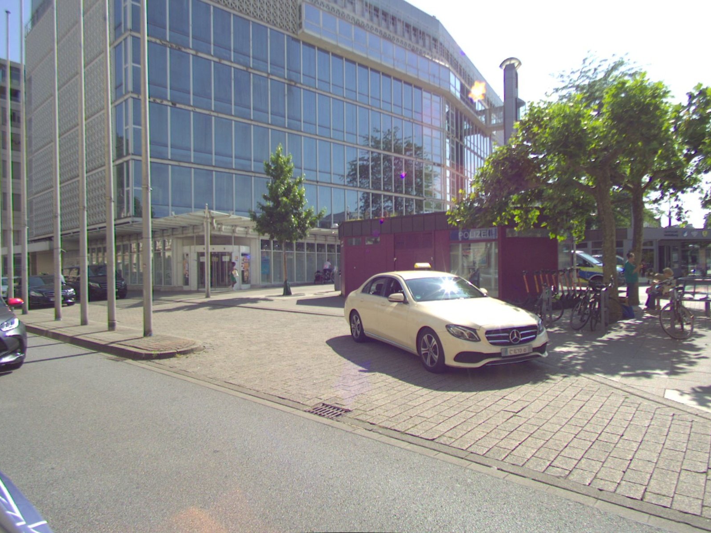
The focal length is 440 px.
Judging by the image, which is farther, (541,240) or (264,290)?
(264,290)

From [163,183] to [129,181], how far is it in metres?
2.36

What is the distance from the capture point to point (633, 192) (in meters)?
14.6

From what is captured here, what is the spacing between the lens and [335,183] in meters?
42.8

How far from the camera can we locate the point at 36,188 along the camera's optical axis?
44.3 meters

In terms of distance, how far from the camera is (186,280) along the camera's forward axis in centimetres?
2748

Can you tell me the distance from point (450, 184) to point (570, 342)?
159 ft

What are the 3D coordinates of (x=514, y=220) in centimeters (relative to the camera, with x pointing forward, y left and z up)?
(1515, -543, 152)

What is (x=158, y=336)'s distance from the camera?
33.1 feet

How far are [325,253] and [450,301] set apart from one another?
97.1 feet

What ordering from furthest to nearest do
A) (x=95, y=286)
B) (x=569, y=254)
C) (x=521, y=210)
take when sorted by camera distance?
(x=95, y=286)
(x=569, y=254)
(x=521, y=210)

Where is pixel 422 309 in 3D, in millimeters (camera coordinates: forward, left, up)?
(6923, -1039, -658)

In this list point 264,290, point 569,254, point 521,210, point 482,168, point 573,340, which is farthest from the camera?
point 264,290

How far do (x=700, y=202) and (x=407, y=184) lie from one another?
35408 millimetres

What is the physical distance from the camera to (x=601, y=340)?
8.35 metres

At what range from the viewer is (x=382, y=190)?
46.2m

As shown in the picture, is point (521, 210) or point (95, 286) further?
point (95, 286)

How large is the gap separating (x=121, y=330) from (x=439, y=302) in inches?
333

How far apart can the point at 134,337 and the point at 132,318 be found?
581 cm

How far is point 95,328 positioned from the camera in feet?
39.3

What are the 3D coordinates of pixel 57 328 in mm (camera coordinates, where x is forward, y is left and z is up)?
(11738, 7923, -1610)

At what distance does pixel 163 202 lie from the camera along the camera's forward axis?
31846mm

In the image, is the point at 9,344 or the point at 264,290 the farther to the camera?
the point at 264,290
